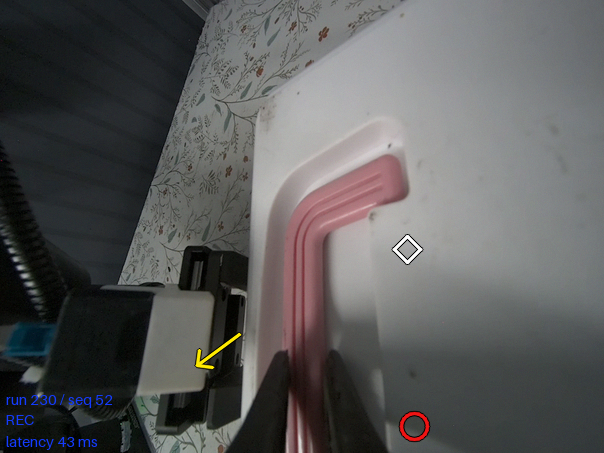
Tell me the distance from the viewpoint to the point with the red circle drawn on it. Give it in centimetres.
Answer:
It's 6.6 cm away.
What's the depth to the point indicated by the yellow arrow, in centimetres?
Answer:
Around 9.1 cm.
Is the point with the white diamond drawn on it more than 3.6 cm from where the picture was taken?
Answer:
yes
